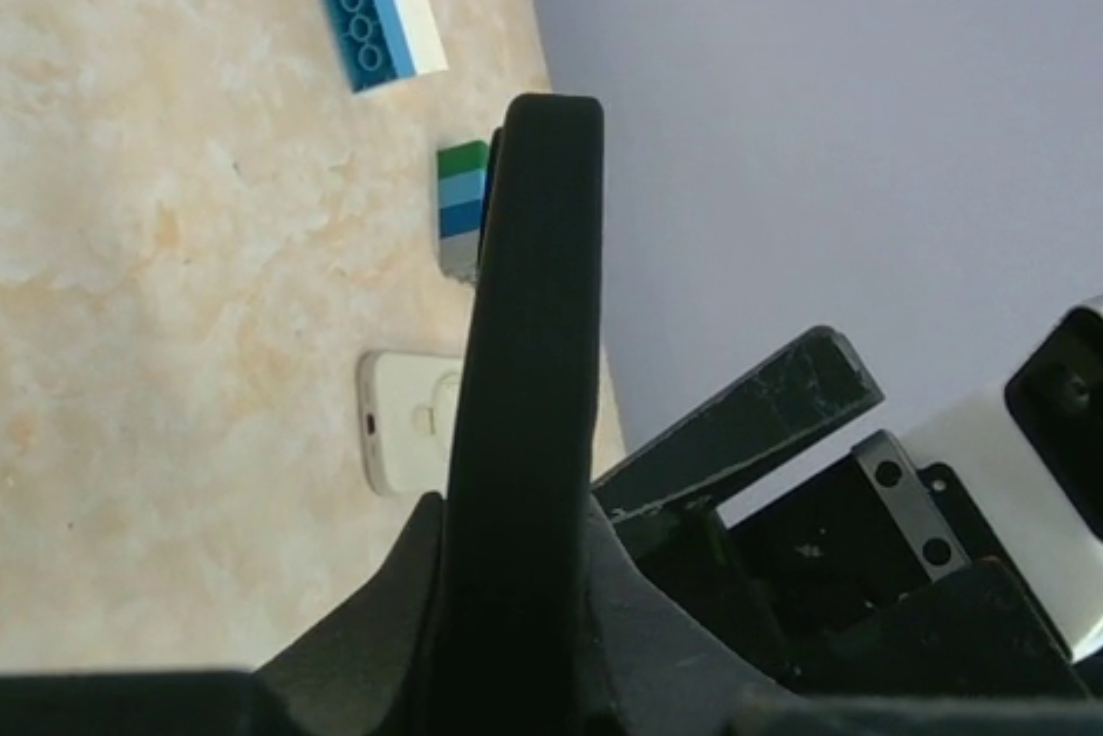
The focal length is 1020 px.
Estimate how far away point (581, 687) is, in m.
0.09
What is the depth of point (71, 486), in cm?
37.2
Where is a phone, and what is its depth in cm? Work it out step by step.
Pixel: (410, 385)
Opposite edges: (400, 494), (412, 354)
Span in pixels = √((412 - 400)² + (494 - 354)²) = 141 px
Actual span ≈ 7.8 cm
Depth = focal length × actual span / span in pixels = 1020 × 7.8 / 141 = 56.4 cm
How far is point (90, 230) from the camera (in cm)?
39.5
